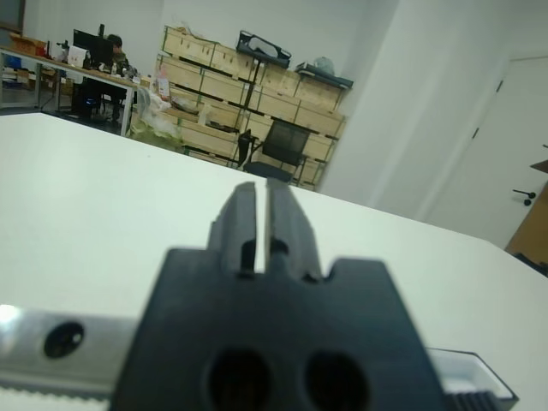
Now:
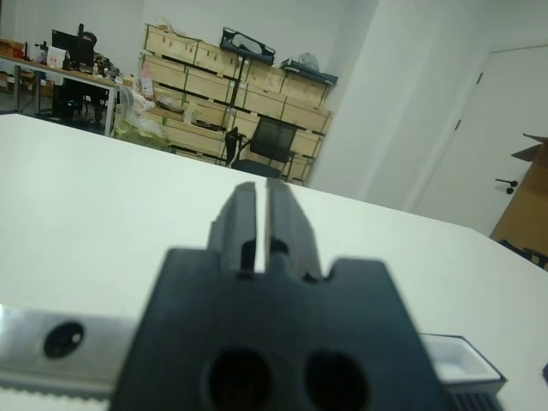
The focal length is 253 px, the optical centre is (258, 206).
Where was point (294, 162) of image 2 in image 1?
[306, 165]
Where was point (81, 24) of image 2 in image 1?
[102, 24]
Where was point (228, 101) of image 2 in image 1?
[242, 103]
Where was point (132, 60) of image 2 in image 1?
[150, 61]
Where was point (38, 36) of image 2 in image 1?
[60, 35]
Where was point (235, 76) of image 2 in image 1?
[250, 79]
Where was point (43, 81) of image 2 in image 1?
[63, 79]
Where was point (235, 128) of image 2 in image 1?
[248, 130]
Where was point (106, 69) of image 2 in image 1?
[125, 69]
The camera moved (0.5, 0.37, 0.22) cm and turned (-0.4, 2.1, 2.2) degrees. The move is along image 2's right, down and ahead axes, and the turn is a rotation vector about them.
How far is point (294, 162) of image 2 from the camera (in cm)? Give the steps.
In image 1: (306, 165)
Lens distortion: small
With the camera's turn undone = (306, 165) rotated by (0.4, -2.1, -2.2) degrees = (295, 162)
Disparity in x = 295 - 294 = 1 px, too small to triangulate
Depth: about 273.3 cm
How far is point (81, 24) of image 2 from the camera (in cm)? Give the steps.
In image 1: (102, 24)
Lens distortion: small
With the camera's turn undone = (102, 24) rotated by (0.4, -2.1, -2.2) degrees = (81, 23)
Disparity in y = 23 - 24 = -1 px, too small to triangulate
Depth: about 282.7 cm
